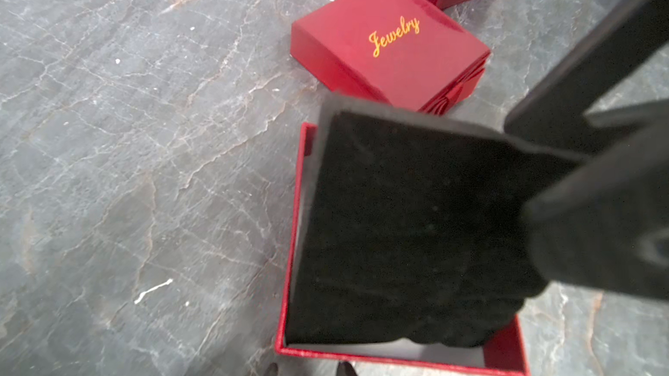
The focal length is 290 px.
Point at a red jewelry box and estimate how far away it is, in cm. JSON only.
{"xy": [381, 46], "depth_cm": 16.1}
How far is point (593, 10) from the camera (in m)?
0.241
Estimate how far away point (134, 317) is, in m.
0.114
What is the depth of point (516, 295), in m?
0.088
